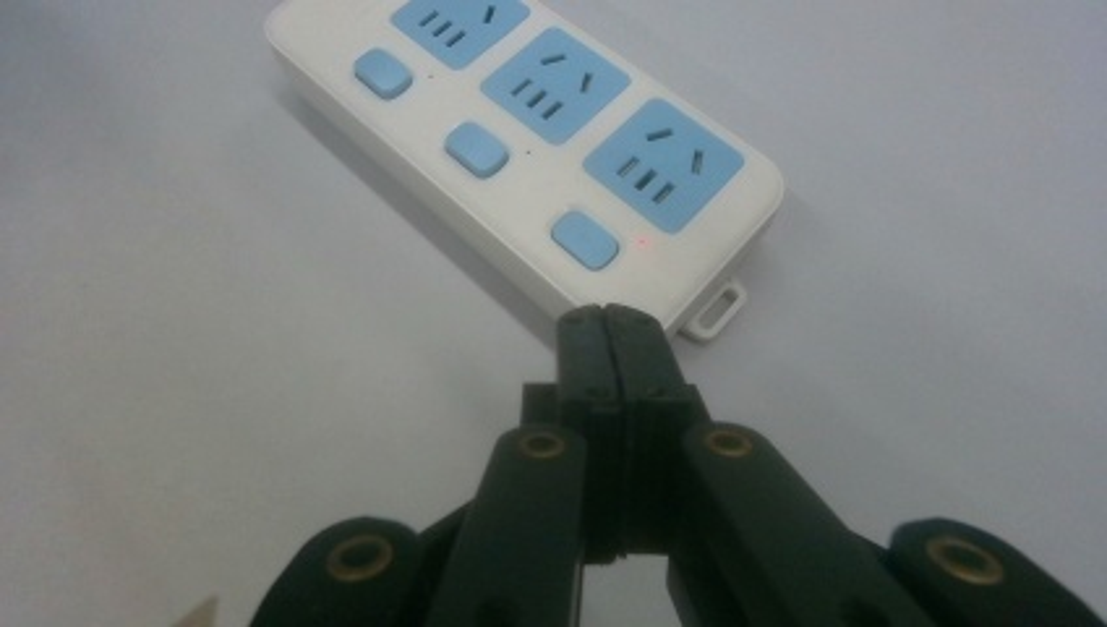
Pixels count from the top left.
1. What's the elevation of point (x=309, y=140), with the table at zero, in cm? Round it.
0
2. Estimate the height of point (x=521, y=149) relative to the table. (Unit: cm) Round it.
3
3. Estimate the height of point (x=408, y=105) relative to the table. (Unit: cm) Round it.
3
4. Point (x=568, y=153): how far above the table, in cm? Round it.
3
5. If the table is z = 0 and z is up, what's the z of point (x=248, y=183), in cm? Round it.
0
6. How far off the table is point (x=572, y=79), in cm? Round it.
3
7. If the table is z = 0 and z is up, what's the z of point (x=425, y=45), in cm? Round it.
3
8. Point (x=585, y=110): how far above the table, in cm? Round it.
3
